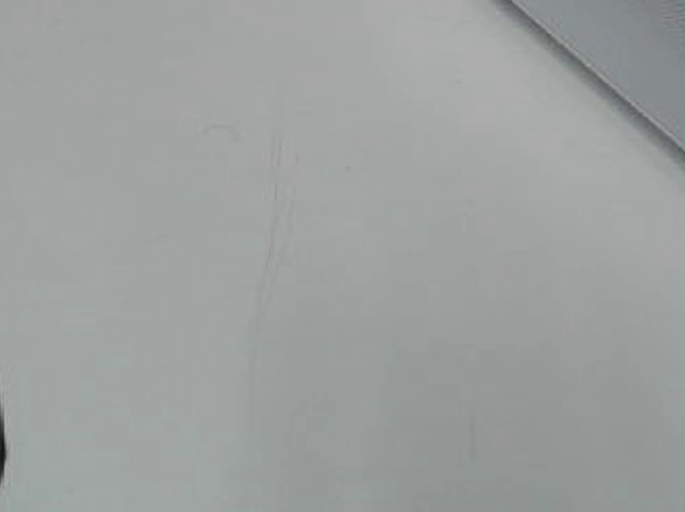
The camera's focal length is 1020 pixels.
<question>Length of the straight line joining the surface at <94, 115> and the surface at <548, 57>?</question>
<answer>219 millimetres</answer>
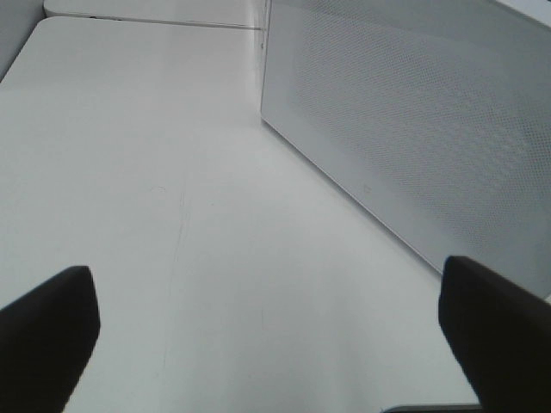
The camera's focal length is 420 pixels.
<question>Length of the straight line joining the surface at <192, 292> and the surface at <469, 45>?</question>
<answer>304 millimetres</answer>
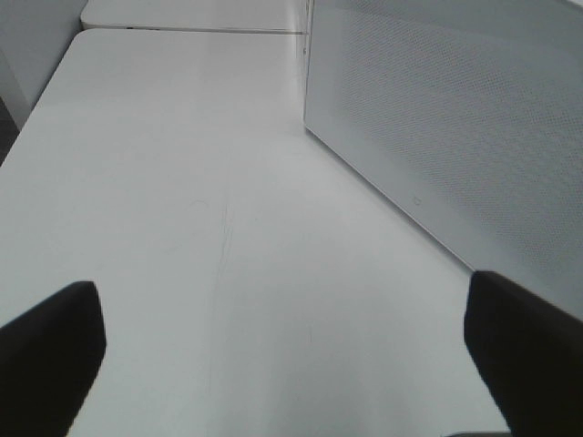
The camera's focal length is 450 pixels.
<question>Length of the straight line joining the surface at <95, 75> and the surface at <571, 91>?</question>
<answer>568 millimetres</answer>
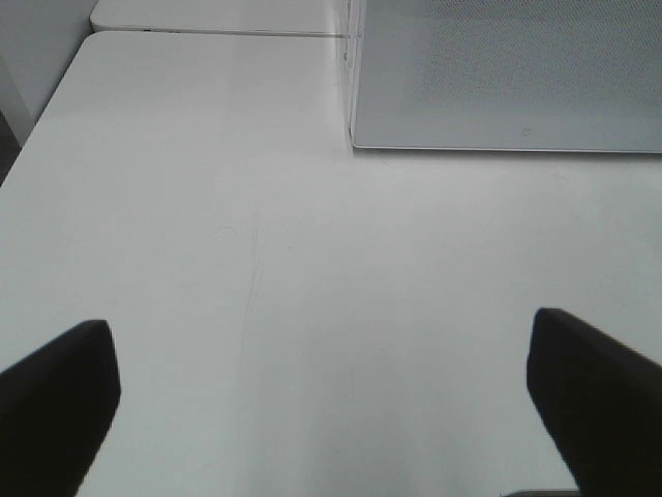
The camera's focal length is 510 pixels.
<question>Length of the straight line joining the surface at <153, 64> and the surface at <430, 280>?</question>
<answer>453 millimetres</answer>
